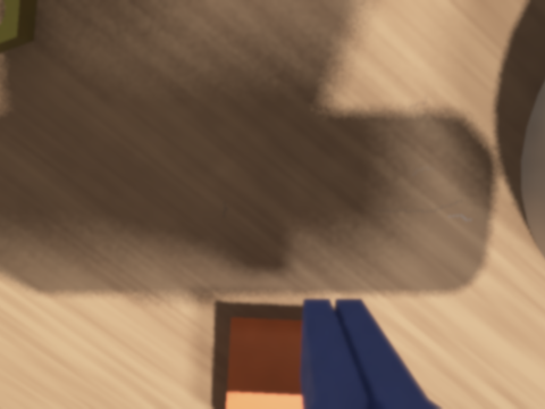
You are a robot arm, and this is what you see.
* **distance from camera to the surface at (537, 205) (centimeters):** 11
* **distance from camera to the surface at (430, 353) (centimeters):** 13
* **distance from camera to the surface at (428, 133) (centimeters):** 11
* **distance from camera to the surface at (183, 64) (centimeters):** 11
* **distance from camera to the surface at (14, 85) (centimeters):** 10
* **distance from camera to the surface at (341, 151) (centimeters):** 11
